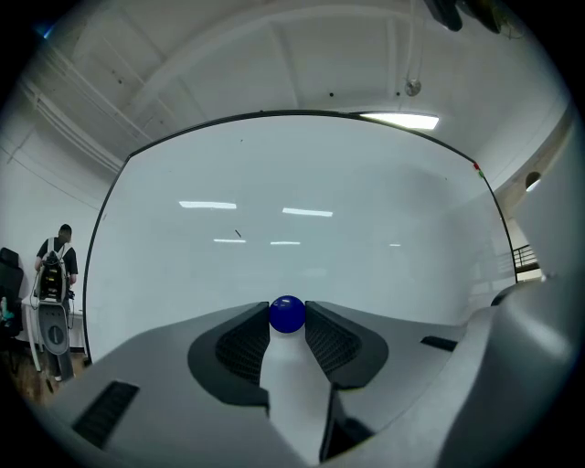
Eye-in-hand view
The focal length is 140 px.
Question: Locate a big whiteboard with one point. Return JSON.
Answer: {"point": [301, 219]}

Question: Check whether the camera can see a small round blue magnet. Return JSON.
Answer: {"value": true}

